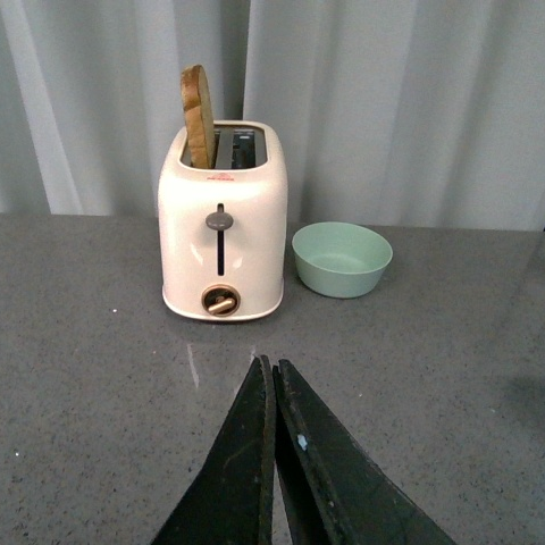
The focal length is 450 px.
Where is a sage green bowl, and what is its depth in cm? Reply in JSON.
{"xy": [341, 259], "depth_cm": 60.5}
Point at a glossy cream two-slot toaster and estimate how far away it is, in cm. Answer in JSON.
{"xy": [223, 227], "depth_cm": 39.2}
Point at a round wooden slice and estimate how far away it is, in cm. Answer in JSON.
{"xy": [196, 117], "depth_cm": 44.8}
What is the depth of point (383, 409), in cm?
40.3
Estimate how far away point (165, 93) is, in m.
0.592
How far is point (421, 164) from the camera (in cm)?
65.1
